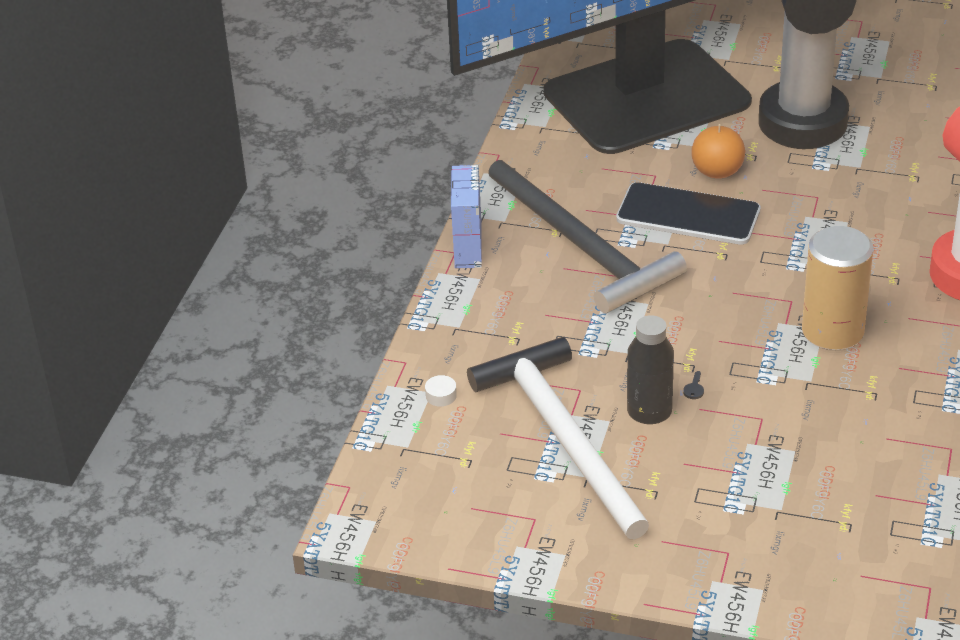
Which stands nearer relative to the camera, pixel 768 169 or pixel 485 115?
pixel 768 169

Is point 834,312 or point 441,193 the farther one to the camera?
point 441,193

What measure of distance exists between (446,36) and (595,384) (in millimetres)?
2274

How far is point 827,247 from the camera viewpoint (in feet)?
7.01

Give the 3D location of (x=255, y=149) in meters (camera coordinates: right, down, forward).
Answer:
(-0.439, -0.334, 4.061)

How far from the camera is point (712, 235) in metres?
2.34

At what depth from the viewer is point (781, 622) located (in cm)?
191.8

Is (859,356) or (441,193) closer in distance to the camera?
(859,356)

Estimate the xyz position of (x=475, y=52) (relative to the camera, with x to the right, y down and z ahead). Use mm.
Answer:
(-5, -308, 2393)

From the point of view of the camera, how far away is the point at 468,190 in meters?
2.29

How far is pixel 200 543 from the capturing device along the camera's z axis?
3266 millimetres

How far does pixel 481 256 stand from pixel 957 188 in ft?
1.84

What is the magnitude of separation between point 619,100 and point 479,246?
1.147 ft

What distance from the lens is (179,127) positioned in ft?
11.77

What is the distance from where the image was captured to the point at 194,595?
125.32 inches

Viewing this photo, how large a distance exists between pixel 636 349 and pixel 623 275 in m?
0.22

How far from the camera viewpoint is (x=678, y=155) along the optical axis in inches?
97.34
